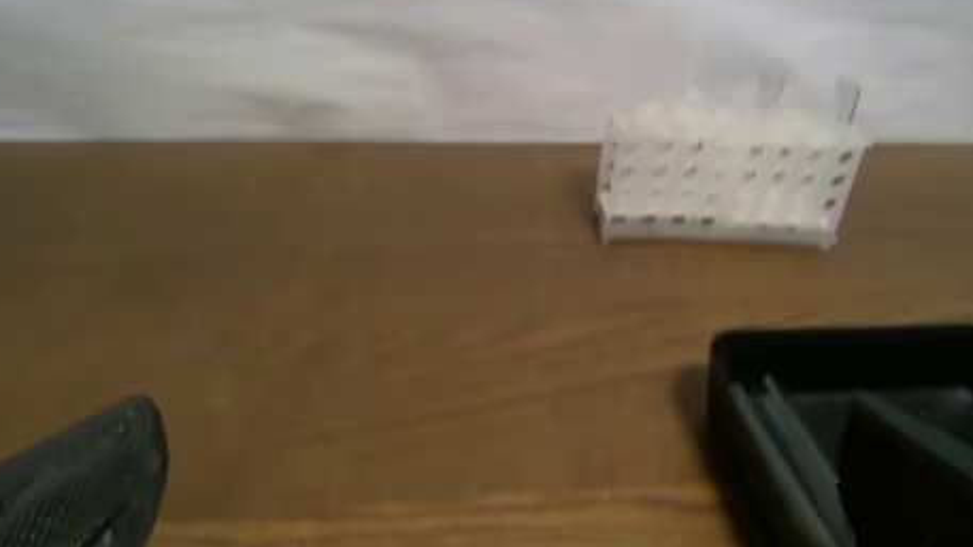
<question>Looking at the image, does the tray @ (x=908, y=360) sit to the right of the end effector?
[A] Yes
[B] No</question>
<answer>A</answer>
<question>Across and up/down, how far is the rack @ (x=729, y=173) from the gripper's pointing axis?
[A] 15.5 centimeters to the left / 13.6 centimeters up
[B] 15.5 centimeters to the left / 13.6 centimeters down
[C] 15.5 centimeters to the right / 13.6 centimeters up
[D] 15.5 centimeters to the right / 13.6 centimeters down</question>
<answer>D</answer>
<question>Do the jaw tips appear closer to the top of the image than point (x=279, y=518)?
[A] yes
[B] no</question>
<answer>A</answer>
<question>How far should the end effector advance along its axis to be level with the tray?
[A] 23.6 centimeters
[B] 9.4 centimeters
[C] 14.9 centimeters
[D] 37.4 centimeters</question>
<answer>A</answer>
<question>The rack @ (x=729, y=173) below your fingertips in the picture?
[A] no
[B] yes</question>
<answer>A</answer>
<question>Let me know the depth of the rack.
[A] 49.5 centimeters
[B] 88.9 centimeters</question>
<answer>A</answer>
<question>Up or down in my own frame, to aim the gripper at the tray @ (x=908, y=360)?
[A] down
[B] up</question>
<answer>A</answer>
